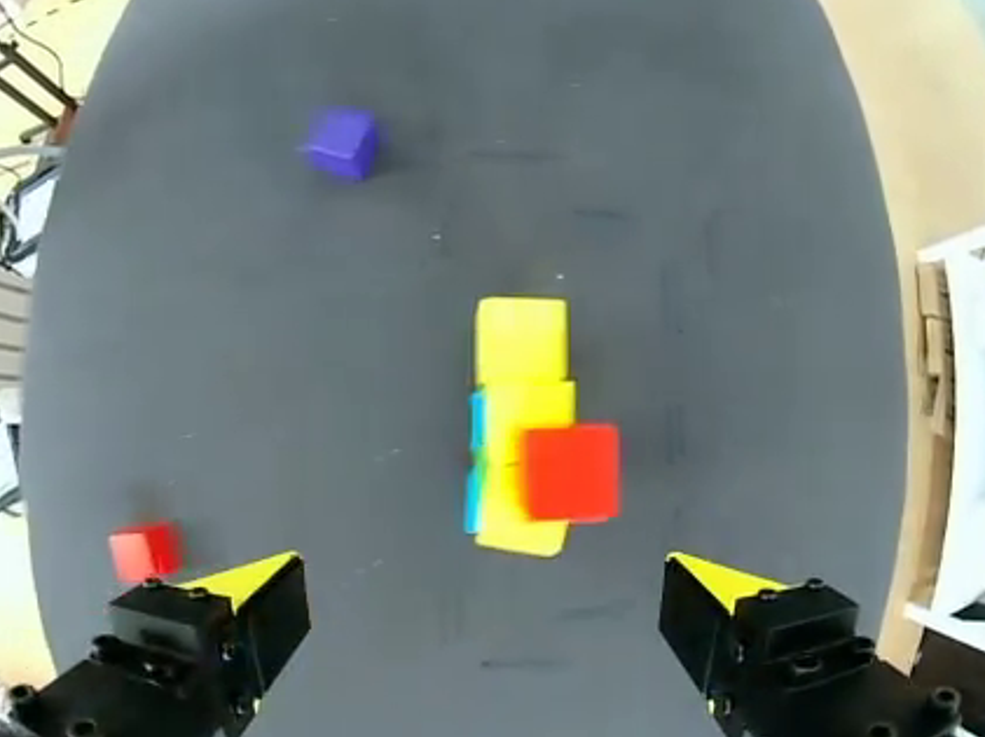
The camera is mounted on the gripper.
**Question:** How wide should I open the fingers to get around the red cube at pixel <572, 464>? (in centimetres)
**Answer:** Around 3.0 cm across.

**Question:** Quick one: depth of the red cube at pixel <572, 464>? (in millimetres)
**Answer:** Roughly 150 mm from the viewpoint.

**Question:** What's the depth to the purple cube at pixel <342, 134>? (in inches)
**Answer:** Roughly 9.3 in from the viewpoint.

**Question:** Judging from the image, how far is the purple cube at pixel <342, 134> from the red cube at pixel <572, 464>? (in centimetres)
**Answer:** ~21.4 cm

